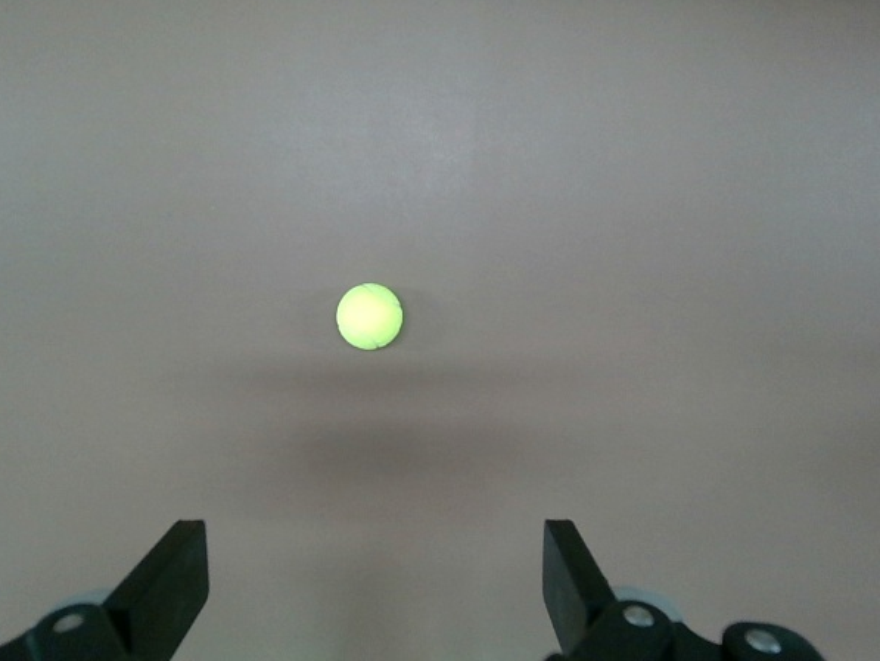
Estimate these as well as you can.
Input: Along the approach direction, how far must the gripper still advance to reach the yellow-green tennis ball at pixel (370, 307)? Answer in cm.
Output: ~39.9 cm
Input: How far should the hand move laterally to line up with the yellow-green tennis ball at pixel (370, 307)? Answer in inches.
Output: 1.2 in left
